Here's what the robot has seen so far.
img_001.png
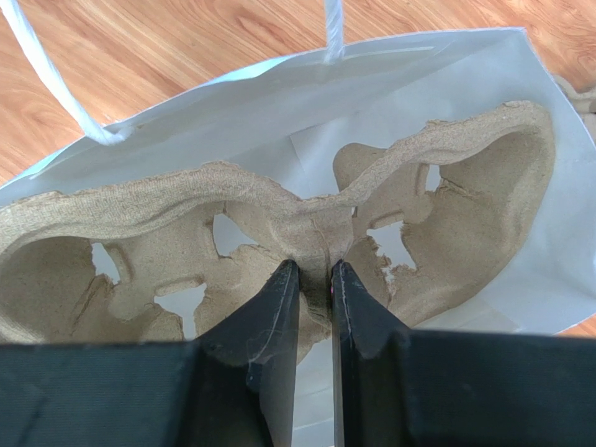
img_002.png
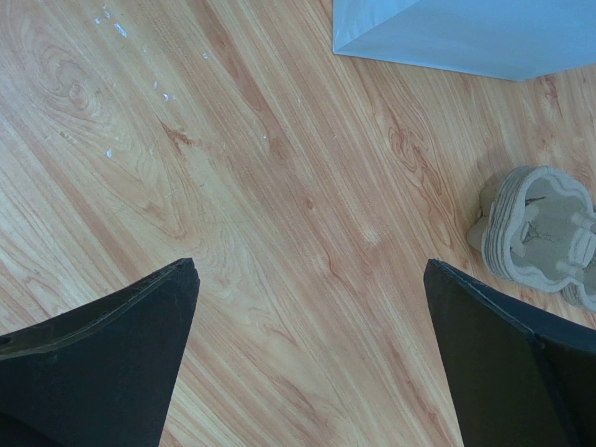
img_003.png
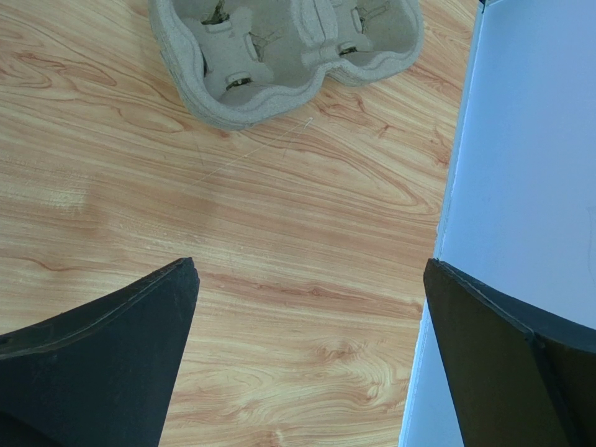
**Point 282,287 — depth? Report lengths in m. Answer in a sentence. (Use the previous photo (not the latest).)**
I'd say 0.326 m.

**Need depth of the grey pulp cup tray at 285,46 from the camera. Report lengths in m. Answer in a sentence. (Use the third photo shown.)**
The grey pulp cup tray at 285,46 sits about 0.285 m away.

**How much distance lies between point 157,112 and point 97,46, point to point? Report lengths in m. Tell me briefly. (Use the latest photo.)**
Roughly 0.054 m in a straight line.

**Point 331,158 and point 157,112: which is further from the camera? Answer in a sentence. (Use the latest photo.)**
Point 331,158 is more distant.

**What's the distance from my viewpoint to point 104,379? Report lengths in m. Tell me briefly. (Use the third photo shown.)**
0.086 m from the camera.

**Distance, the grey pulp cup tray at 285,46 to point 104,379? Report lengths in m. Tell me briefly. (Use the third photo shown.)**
About 0.257 m, straight-line.

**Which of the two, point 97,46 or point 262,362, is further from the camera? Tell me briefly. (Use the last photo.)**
Point 262,362, by depth.

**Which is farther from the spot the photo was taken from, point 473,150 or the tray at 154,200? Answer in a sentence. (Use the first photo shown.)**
That would be point 473,150.

